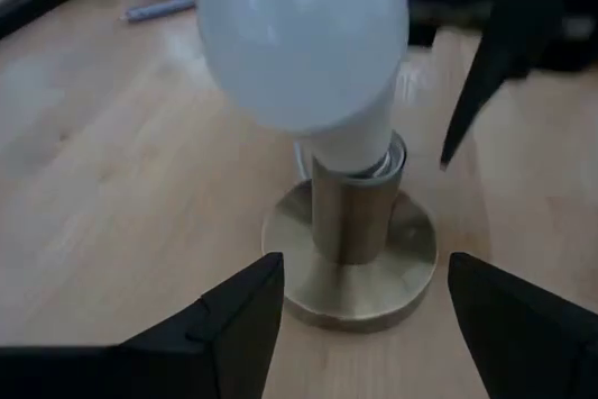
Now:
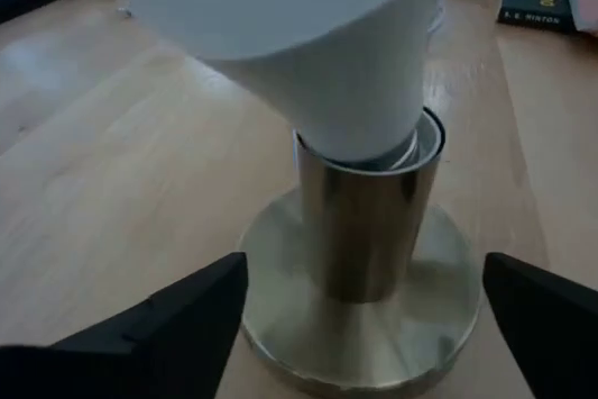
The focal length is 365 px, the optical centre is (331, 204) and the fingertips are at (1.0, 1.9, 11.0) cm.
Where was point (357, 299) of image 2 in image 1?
[351, 262]
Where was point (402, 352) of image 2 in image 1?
[381, 294]
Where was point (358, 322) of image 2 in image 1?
[351, 279]
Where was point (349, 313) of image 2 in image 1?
[345, 271]
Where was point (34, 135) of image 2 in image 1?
[76, 142]
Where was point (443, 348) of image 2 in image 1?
[410, 291]
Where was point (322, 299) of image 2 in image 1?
[329, 264]
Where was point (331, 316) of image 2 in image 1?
[334, 274]
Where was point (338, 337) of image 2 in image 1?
[338, 287]
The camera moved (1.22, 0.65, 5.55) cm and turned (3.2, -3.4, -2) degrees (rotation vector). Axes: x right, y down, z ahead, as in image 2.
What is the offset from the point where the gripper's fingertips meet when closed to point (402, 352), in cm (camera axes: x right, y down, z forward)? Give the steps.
Match in image 1: (381, 294)
Lens distortion: small
With the camera's turn undone = (381, 294) rotated by (-3.2, 3.4, 2) degrees = (401, 319)
Disparity in y = 319 - 352 = -33 px
Pixels from centre = 319 - 204 = 115 px
Depth = (focal length * move down - pixels from centre * move ahead) / disparity = (365 * 0.65 - 115 * 5.55) / (-33) = (237.25 - 638.25) / (-33) = -401 / (-33) = 12.2 cm
Right of the camera = (x - centre x) * depth / focal length = (402 - 331) * 12.2 / 365 = 2.4 cm
Down from the camera = (y - centre y) * depth / focal length = (352 - 204) * 12.2 / 365 = 4.9 cm
From the fingertips = (right, down, depth) - fingertips = (2.4, 4.9, 12.2) - (1.0, 1.9, 11.0) = (1.4, 3.0, 1.2) cm
If I closed now, would that point be between the fingertips? no
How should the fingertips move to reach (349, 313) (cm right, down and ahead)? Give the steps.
Match in image 1: (345, 271)
Lens distortion: small
With the camera's turn undone = (345, 271) rotated by (-3.2, 3.4, 2) degrees = (364, 293)
Disparity in y = 293 - 313 = -20 px
Pixels from centre = 293 - 204 = 89 px
Depth = (focal length * move down - pixels from centre * move ahead) / disparity = (365 * 0.65 - 89 * 5.55) / (-20) = (237.25 - 493.95) / (-20) = -256.7 / (-20) = 12.8 cm
Right of the camera = (x - centre x) * depth / focal length = (349 - 331) * 12.8 / 365 = 0.6 cm
Down from the camera = (y - centre y) * depth / focal length = (313 - 204) * 12.8 / 365 = 3.8 cm
From the fingertips = (right, down, depth) - fingertips = (0.6, 3.8, 12.8) - (1.0, 1.9, 11.0) = (-0.4, 1.9, 1.8) cm
If I closed now, would that point be between the fingertips? no
